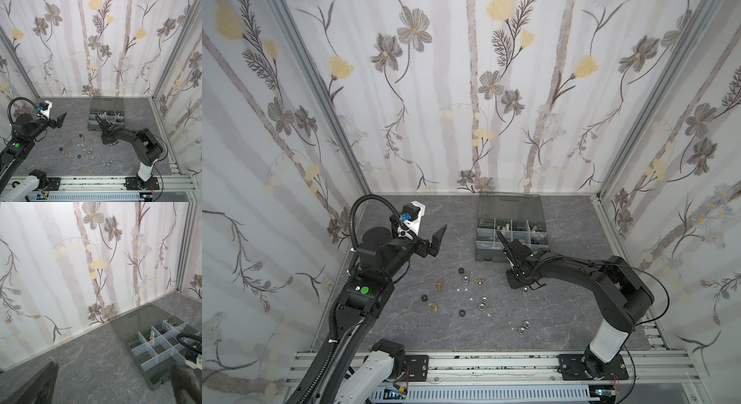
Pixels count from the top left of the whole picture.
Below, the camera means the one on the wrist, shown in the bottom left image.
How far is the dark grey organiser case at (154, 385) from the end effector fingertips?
34.6 centimetres
